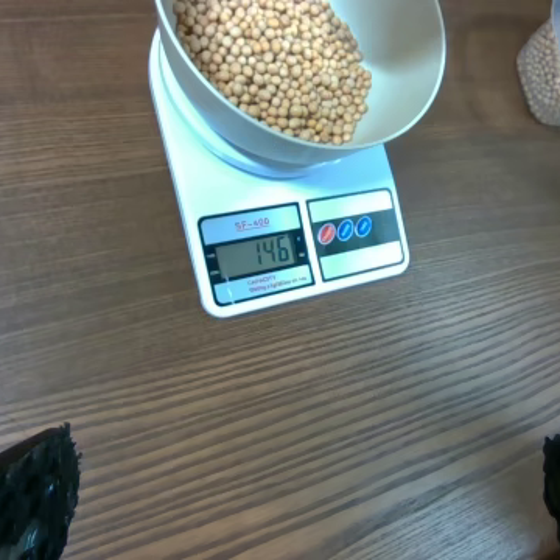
- tool tip to the bowl at x=413, y=86, in tool frame
[m]
- 0.054 m right, then 0.044 m up, then 0.254 m forward
- Question for the scene: gripper goes 0.3 m ahead in its facing direction — is the scale at x=360, y=234 still beyond it?
- No
- How big is the sideways gap from the hand to the scale at x=360, y=234, and which way? [m]
- 0.025 m right
